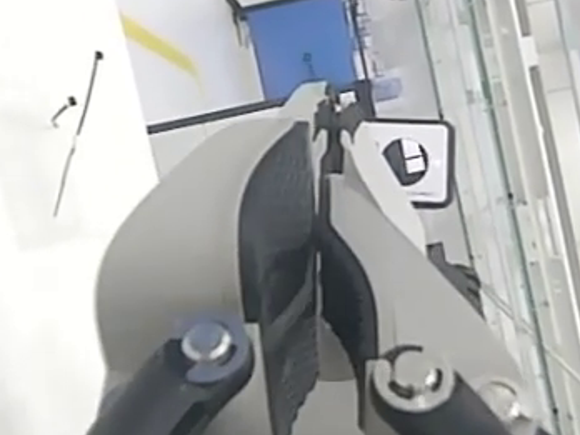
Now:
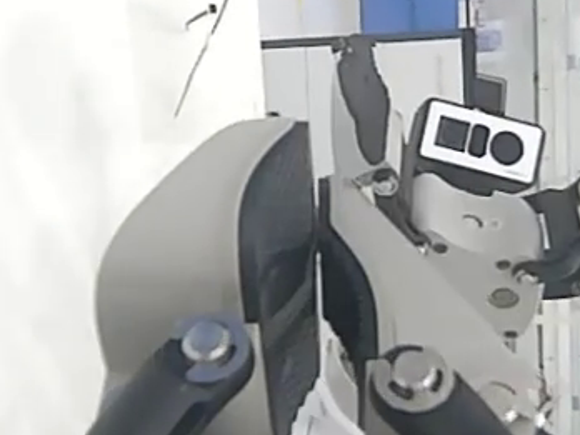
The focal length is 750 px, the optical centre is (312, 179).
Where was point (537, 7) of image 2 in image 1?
[429, 50]
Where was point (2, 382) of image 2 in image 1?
out of view
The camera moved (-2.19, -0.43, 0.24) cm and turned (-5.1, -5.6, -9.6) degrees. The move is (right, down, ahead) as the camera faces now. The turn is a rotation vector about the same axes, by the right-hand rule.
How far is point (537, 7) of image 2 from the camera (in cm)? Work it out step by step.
Match in image 1: (429, 50)
Lens distortion: small
With the camera's turn undone = (429, 50) rotated by (5.1, 5.6, 9.6) degrees = (535, 5)
Parallax in x = 535 - 537 = -2 px, too small to triangulate
Depth by eye ≈ 515.6 cm
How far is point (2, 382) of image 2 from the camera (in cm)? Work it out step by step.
Match in image 1: out of view, so can't triangulate
Depth by eye ≈ 27.1 cm
